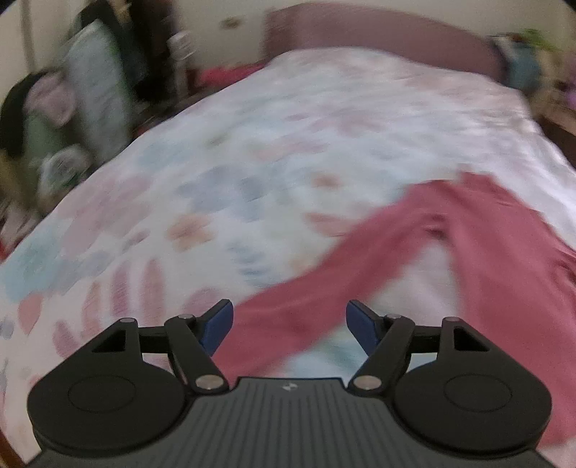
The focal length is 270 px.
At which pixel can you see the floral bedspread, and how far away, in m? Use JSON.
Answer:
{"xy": [252, 173], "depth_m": 0.500}

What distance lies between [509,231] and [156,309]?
60.5cm

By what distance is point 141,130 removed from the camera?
1531 mm

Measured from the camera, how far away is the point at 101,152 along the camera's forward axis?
1.29 meters

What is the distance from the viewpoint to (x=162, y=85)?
1.71m

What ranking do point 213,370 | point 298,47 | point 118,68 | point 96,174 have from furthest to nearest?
point 298,47
point 118,68
point 96,174
point 213,370

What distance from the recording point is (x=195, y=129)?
66.9cm

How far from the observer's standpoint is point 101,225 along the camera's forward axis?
1.313ft

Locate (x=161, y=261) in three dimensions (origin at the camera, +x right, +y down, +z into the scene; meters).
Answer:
(-0.176, 0.032, 0.343)

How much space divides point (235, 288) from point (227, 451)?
0.28m

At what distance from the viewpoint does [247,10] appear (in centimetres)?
164.5

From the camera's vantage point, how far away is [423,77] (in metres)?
1.17

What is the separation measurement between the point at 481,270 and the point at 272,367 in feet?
1.04

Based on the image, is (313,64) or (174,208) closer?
(174,208)

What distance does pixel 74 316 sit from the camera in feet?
0.88

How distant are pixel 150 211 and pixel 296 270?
27.3 centimetres

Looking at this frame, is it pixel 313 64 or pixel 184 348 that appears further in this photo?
pixel 313 64

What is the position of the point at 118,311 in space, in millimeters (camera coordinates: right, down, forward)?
(-217, 93, 286)
